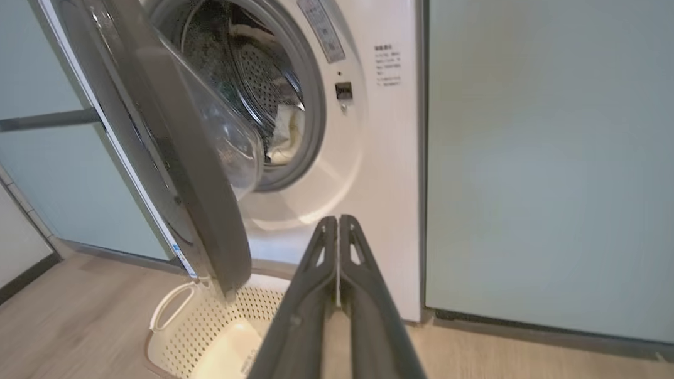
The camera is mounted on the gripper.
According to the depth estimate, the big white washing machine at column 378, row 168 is 441 millimeters from the camera.
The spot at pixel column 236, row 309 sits 691 millimeters from the camera.
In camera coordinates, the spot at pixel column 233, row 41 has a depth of 746 millimeters.
